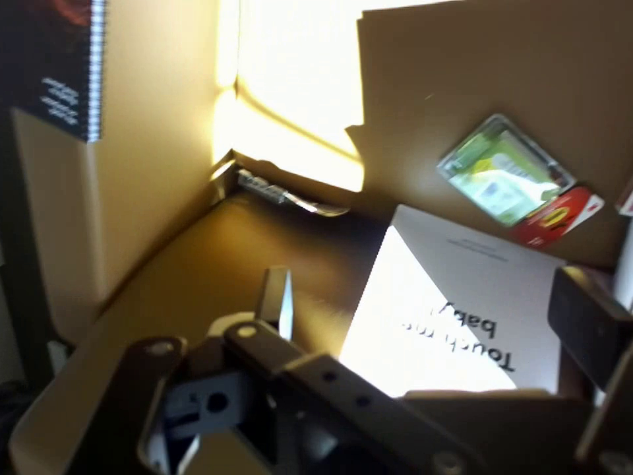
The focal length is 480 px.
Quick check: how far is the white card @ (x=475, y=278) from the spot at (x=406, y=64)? 27.3 centimetres
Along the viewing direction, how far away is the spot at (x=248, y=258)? 68.0 centimetres
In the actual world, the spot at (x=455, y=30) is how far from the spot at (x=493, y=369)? 37.6 centimetres
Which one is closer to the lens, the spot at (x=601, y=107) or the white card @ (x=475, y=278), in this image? the spot at (x=601, y=107)
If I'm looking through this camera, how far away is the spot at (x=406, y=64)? 57.9 centimetres
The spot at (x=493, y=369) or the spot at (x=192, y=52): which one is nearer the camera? the spot at (x=493, y=369)
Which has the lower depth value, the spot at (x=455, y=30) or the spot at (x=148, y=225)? the spot at (x=455, y=30)
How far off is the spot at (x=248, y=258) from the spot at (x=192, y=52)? 27.8 centimetres
